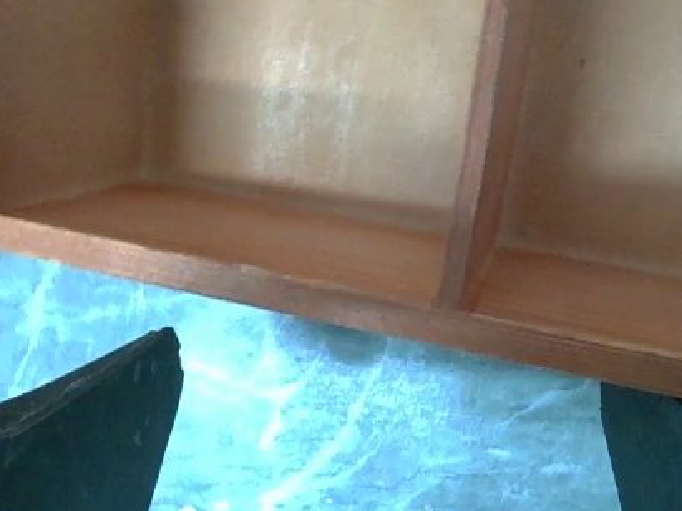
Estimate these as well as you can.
[request] Work out how far the wooden tray at (229, 256) is from pixel (105, 17). Report lengths in centimeters. Just the number.
[reply] 6.0
[request] Depth to the wooden tray at (229, 256), please. Report lengths in centimeters. Just the number.
[reply] 12.3
[request] Quick one: depth of pixel (316, 62) in centimeters? Just the number.
[reply] 15.1
